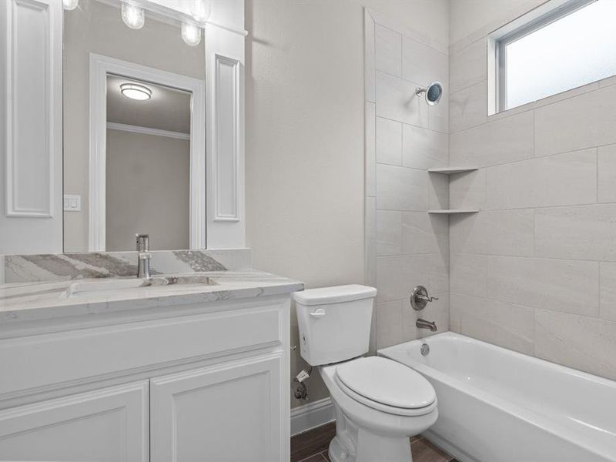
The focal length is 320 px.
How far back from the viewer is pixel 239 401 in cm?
103

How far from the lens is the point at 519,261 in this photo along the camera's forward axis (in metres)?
1.93

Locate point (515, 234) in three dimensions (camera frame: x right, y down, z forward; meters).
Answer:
(1.28, 0.02, 1.94)

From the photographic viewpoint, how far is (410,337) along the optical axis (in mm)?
2127

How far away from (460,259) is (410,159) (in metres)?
0.81

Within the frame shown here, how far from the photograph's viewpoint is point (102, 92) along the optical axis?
4.34ft

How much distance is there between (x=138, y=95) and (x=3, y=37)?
1.41 feet

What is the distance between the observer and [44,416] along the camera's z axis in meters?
0.78

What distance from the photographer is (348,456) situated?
1477 millimetres

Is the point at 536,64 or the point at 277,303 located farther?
the point at 536,64

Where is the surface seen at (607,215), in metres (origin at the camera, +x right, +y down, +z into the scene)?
(1.49, -0.08, 1.56)

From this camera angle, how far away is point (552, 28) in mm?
1921

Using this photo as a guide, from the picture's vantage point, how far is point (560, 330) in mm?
1738

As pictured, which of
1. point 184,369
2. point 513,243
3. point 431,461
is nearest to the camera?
point 184,369

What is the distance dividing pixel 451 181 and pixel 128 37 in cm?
208

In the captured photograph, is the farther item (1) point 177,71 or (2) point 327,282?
(2) point 327,282

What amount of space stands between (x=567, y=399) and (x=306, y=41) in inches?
92.1

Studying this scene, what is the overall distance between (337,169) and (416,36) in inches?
45.6

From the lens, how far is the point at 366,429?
126cm

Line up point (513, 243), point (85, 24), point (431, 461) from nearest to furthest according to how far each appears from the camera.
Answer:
point (85, 24) < point (431, 461) < point (513, 243)

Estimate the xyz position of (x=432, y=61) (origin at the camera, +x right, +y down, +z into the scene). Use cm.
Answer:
(89, -121, 226)

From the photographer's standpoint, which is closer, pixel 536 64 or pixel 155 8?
pixel 155 8

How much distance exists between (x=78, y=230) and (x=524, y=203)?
2290 mm
